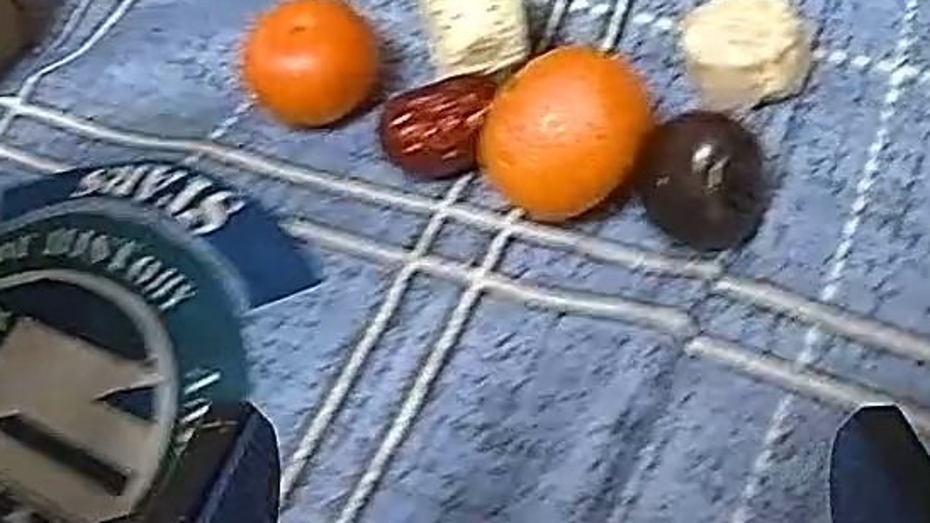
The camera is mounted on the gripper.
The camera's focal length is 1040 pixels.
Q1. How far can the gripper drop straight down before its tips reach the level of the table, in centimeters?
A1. The tips are 4.9 centimeters up.

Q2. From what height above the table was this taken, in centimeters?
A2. It's 16.7 centimeters up.

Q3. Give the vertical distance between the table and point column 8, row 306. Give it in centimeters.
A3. Its height is 0.0 centimeters.

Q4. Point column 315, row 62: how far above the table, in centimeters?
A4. Its height is 1.8 centimeters.

